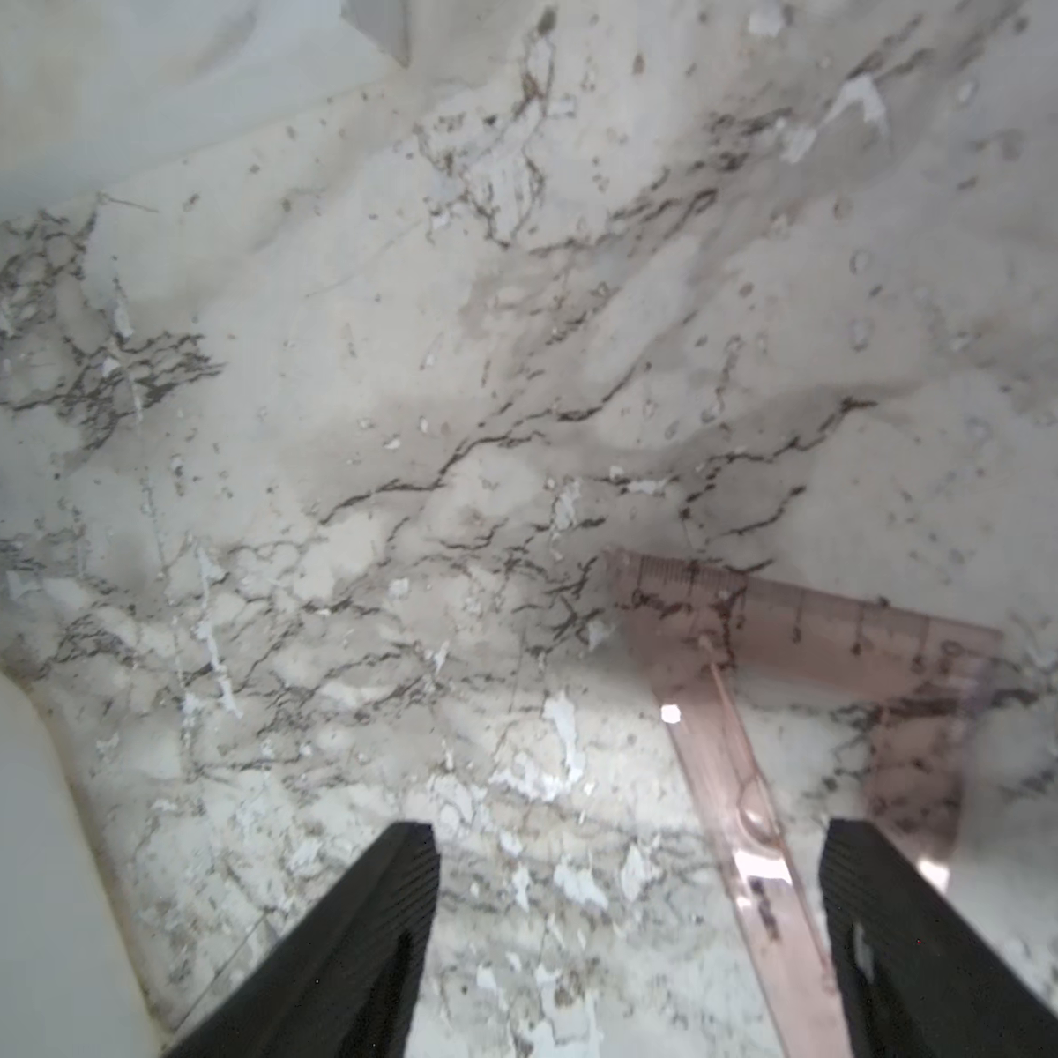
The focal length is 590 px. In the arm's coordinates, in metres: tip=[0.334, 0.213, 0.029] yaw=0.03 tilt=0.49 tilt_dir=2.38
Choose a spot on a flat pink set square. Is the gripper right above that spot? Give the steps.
Flat pink set square: pixel (798, 631)
Spot straight below the gripper: (662, 779)
Error right in the picture ≈ 0.025 m
Error up in the picture ≈ 0.032 m
Picture right, in the arm's axes = (cos(yaw), sin(yaw)) = (cos(0.03), sin(0.03)) = (1.000, 0.030)
Picture up, in the arm's axes = (-sin(yaw), cos(yaw)) = (-0.030, 1.000)
Move = error right * picture right + error up * picture up = 0.025 * (1.000, 0.030) + 0.032 * (-0.030, 1.000) = (0.024, 0.033) m
Target = tip + move = (0.334, 0.213) + (0.024, 0.033) = (0.358, 0.246) m
Length of the move = sqrt(0.024^2 + 0.033^2) = 0.041 m
Lined up (within 0.02 m)? 0.041 >= 0.02, so no
